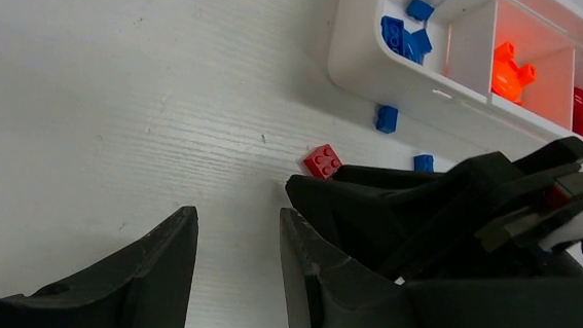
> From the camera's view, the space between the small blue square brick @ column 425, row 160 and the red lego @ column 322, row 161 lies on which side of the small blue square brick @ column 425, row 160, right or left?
left
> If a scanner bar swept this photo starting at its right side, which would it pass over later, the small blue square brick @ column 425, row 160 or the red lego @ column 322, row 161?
the red lego
